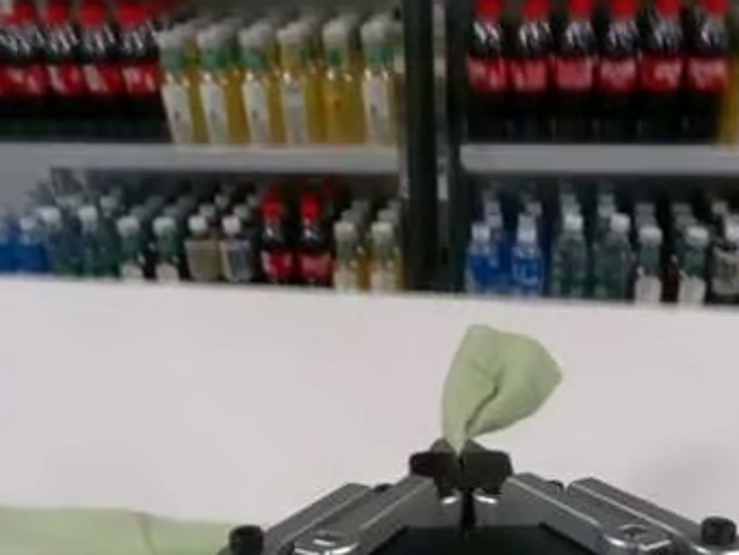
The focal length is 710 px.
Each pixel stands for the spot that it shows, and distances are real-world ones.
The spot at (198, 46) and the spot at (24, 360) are 0.94 m apart.
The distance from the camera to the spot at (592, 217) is 1.33 m.
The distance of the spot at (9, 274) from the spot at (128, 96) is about 0.46 m.
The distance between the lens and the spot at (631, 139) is 1.18 m.
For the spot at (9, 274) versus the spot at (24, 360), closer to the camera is the spot at (24, 360).
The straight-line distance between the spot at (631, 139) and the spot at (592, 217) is 0.19 m.
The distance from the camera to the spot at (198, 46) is 1.33 m.
